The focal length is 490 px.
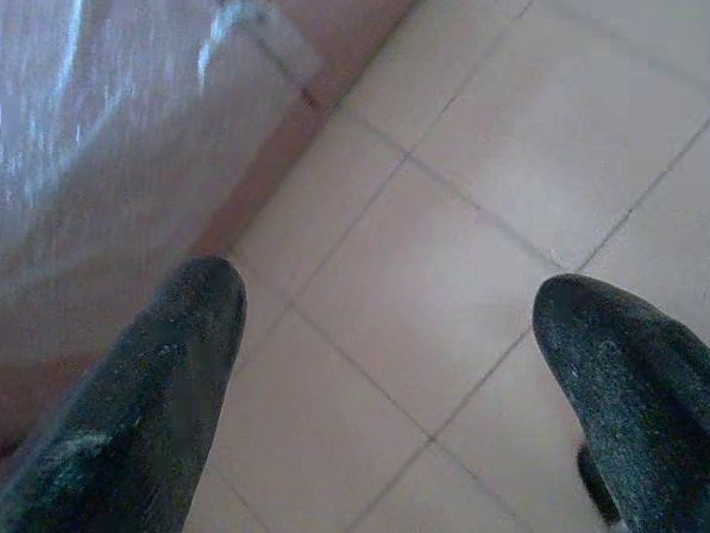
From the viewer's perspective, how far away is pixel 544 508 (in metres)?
0.62

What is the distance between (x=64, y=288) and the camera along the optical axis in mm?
556

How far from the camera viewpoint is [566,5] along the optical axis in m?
0.68

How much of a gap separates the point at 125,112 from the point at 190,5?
11.6 cm

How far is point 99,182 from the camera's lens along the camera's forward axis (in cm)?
48.6

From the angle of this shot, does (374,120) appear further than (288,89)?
Yes

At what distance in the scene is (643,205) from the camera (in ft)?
2.03

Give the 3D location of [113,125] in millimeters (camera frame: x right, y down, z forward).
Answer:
(-229, -133, 452)

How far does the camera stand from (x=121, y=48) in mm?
407

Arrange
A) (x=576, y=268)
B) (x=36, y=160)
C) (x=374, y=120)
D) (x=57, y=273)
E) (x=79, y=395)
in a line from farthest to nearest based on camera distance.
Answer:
1. (x=374, y=120)
2. (x=576, y=268)
3. (x=57, y=273)
4. (x=36, y=160)
5. (x=79, y=395)

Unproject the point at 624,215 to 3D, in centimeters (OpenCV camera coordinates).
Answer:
(36.0, -6.8, 62.5)

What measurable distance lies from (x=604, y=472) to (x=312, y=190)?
29.22 inches

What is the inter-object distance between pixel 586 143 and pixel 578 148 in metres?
0.01

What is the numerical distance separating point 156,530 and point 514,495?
67.7 centimetres

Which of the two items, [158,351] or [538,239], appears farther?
[538,239]

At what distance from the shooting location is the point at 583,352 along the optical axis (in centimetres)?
8.2

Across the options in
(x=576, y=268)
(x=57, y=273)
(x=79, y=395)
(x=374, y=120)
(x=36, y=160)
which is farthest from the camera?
(x=374, y=120)

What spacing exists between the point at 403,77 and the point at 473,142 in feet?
0.53

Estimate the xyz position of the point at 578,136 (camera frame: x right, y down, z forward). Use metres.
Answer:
(0.311, -0.182, 0.653)

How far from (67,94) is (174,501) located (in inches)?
16.65

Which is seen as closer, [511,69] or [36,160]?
[36,160]

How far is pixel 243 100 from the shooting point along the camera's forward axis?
571 millimetres

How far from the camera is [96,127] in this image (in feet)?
1.44
